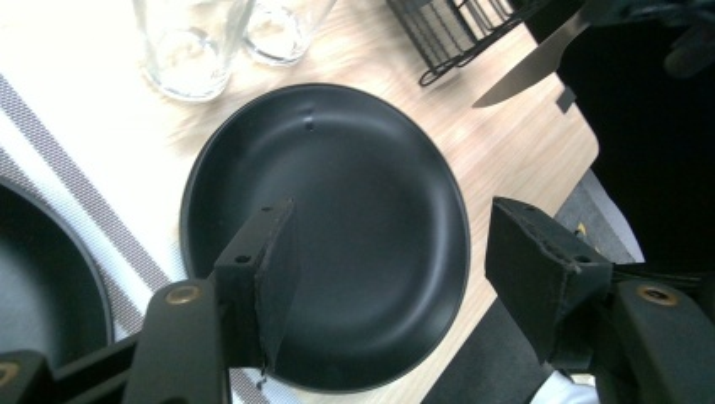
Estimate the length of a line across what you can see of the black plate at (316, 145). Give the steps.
Real span ≈ 20.9 cm
Opposite edges: (233, 115), (431, 351)
Span in the image = √((431 − 233)² + (351 − 115)²) = 308 px
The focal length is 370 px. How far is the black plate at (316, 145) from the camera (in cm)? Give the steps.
Depth = focal length × real span ÷ span in the image = 370 × 20.9 ÷ 308 = 25.1 cm
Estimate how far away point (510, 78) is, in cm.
27.4
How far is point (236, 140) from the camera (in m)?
0.234
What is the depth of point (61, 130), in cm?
21.7
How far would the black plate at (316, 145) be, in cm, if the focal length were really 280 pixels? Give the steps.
Depth = focal length × real span ÷ span in the image = 280 × 20.9 ÷ 308 = 19.0 cm
